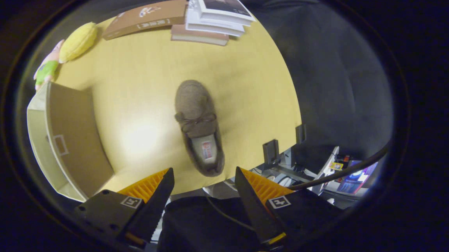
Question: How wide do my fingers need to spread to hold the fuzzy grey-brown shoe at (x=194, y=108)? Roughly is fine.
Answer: 7 cm.

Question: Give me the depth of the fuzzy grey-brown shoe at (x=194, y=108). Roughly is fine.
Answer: 24 cm.

